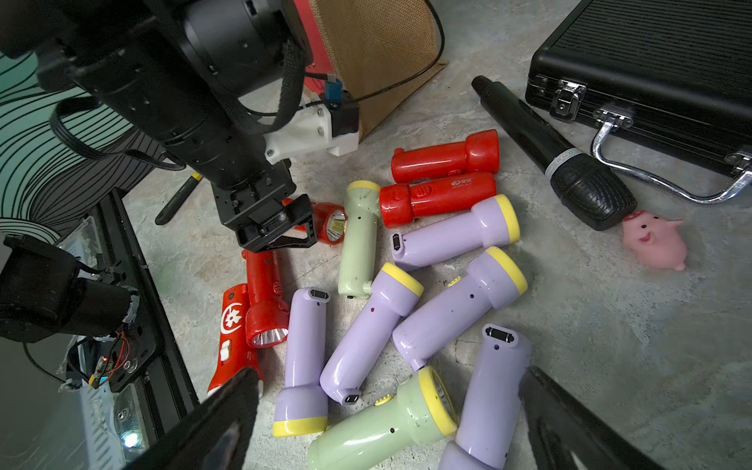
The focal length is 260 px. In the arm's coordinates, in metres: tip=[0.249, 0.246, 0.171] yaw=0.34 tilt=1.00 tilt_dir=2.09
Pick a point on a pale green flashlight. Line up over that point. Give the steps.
Pale green flashlight: pixel (386, 430)
Where the gripper would land: (428, 388)
Offset right in the image ≈ -0.036 m
Offset up in the image ≈ -0.027 m
Image right, in the arm's axes = (cos(yaw), sin(yaw)) = (cos(0.34), sin(0.34)) = (0.943, 0.333)
Image up, in the arm's axes = (-sin(yaw), cos(yaw)) = (-0.333, 0.943)
Move = offset right × image right + offset up × image up = -0.036 × (0.943, 0.333) + (-0.027) × (-0.333, 0.943) = (-0.025, -0.037) m
Target = tip + move = (0.249, 0.246) + (-0.025, -0.037) = (0.224, 0.209) m
Distance to move = √((-0.025)² + (-0.037)²) = 0.045 m
Lined up to begin with (within 0.02 m)? 0.045 ≥ 0.02, so no
